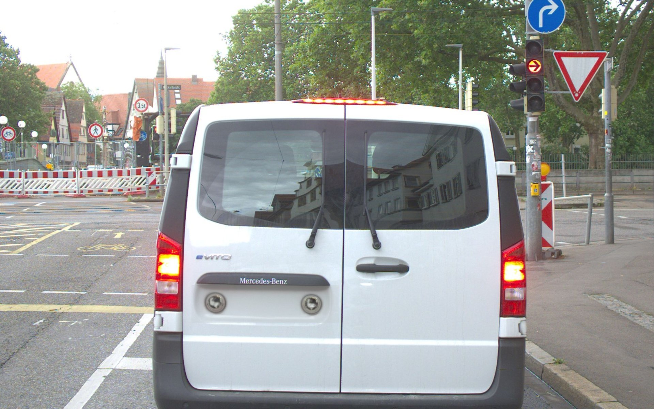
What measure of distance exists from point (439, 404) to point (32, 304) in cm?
793

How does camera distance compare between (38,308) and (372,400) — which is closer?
(372,400)

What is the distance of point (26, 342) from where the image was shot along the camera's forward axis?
1003 centimetres

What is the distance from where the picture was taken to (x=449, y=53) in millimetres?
50242

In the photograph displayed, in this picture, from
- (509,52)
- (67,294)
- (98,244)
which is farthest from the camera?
(509,52)

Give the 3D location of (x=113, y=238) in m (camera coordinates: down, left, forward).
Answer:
(0.69, 3.89, 21.46)

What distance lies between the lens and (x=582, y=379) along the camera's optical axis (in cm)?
819

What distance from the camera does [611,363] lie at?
884 centimetres

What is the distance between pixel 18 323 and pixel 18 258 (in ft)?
21.7

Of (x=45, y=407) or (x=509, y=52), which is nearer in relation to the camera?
(x=45, y=407)

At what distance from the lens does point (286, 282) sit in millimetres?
5451

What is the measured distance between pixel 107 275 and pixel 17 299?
2.69 metres

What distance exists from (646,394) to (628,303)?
5318mm

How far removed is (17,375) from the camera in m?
8.56

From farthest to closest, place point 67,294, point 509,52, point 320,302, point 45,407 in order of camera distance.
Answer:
point 509,52
point 67,294
point 45,407
point 320,302

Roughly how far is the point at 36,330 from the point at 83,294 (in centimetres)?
260

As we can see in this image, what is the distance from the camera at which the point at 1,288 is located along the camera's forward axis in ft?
44.9

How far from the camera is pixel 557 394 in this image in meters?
8.28

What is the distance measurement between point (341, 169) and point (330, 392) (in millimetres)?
1032

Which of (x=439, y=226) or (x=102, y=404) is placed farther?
(x=102, y=404)

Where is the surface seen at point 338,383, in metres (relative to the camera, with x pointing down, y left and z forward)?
(0.85, -0.06, 5.47)

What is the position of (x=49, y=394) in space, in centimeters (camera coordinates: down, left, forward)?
(131, 187, 791)

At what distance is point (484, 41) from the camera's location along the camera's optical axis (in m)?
49.1
